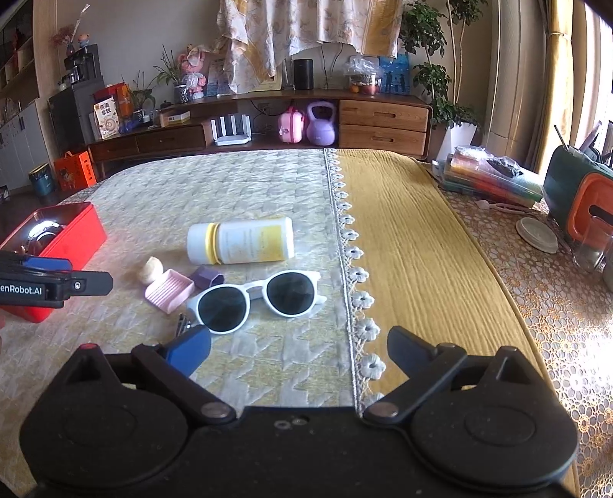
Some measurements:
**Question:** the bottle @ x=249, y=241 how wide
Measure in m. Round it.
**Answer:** Approximately 0.04 meters.

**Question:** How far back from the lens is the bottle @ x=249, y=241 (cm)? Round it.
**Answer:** About 28 centimeters from the camera.

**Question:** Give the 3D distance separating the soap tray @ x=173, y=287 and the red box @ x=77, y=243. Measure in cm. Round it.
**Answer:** ~18 centimeters

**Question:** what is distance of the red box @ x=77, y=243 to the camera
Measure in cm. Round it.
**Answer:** 30 centimeters, roughly.

